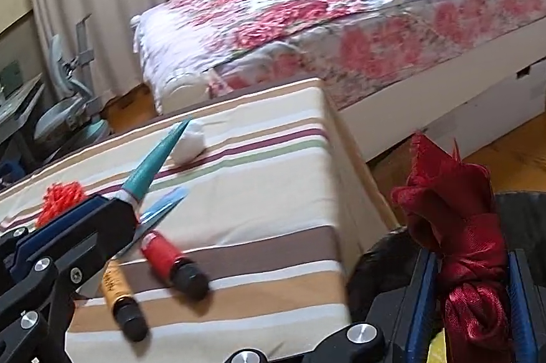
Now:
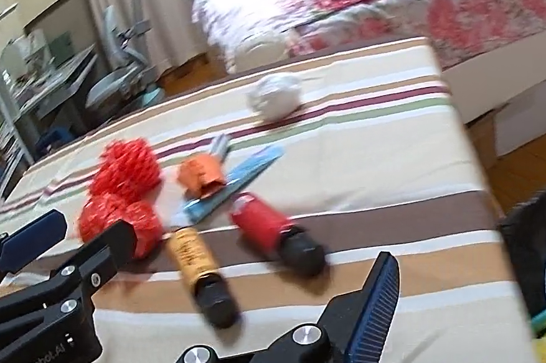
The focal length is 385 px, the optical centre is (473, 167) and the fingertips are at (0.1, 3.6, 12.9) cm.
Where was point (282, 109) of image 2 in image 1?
[188, 154]
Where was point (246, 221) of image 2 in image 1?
[151, 255]
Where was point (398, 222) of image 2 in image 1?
[265, 254]
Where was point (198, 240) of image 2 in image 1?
[118, 270]
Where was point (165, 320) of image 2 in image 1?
[98, 337]
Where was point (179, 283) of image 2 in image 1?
[105, 306]
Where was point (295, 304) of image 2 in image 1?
[186, 322]
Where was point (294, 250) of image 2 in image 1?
[183, 278]
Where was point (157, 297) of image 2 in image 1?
[92, 318]
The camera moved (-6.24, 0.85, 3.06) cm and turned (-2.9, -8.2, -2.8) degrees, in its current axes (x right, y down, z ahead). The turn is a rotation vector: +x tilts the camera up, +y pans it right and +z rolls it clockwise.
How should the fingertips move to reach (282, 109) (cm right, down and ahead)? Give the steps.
In image 1: (188, 154)
Lens distortion: too large to triangulate
Depth ≈ 28.8 cm
Right of the camera ≈ -15.7 cm
Down from the camera ≈ -4.7 cm
Offset = (right, down, depth) − fingertips = (-15.7, -4.7, 28.8) − (0.1, 3.6, 12.9) = (-15.8, -8.3, 15.9) cm
Would the fingertips close on that exact spot? no
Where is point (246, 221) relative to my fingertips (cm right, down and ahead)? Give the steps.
In image 1: (151, 255)
Lens distortion: too large to triangulate
Depth ≈ 18.2 cm
Right of the camera ≈ -12.3 cm
Down from the camera ≈ 3.0 cm
Offset = (right, down, depth) − fingertips = (-12.3, 3.0, 18.2) − (0.1, 3.6, 12.9) = (-12.4, -0.6, 5.3) cm
Would the fingertips close on that exact spot? no
